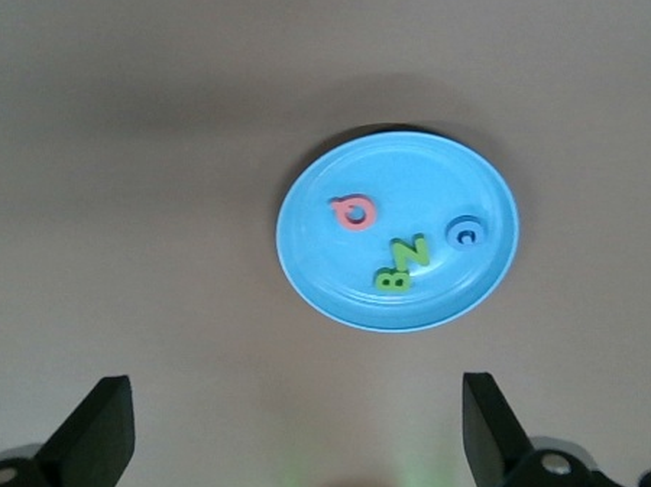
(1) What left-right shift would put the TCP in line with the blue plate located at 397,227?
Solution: 68 millimeters right.
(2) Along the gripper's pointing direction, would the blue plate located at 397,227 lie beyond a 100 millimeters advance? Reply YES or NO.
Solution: YES
